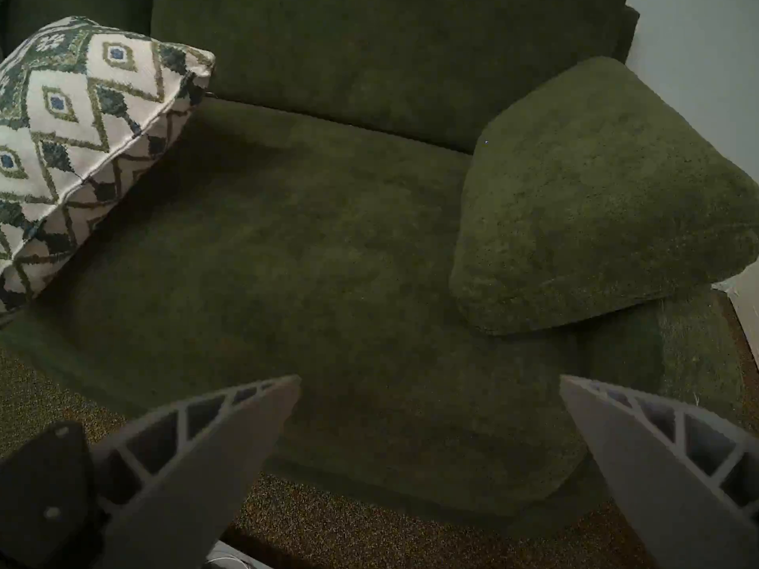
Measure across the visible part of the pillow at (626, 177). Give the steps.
Actual size ≈ 25.0 cm
Opposite edges: (460, 225), (717, 152)
Size in the image = √((717 − 460)² + (225 − 152)²) = 267 px
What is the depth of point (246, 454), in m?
0.08
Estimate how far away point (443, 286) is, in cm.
46.4
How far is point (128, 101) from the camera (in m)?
0.40
